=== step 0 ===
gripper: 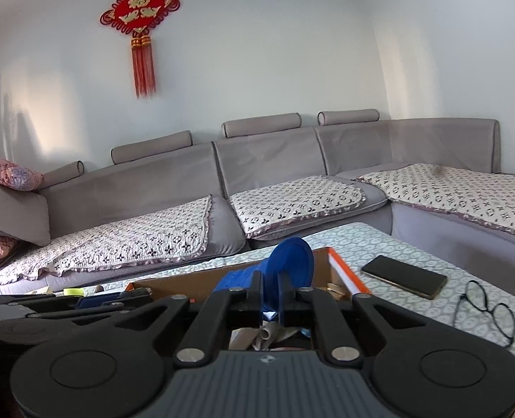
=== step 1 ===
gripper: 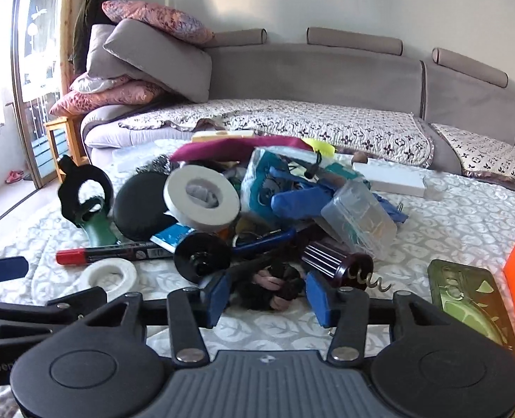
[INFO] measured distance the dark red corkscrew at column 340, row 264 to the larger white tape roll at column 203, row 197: 0.1 meters
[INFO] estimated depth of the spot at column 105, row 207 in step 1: 0.2 meters
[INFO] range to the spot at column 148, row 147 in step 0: 1.2 meters
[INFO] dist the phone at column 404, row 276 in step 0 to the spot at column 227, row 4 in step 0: 1.6 meters
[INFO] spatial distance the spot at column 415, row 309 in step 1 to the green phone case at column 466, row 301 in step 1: 0.1 meters
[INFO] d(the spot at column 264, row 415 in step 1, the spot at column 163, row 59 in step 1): 1.2 meters
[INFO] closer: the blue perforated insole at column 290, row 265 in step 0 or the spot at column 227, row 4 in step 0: The blue perforated insole at column 290, row 265 in step 0
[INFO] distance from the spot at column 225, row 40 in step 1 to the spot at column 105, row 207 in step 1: 1.2 meters
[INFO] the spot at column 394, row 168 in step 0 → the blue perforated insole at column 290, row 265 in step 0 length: 1.3 meters
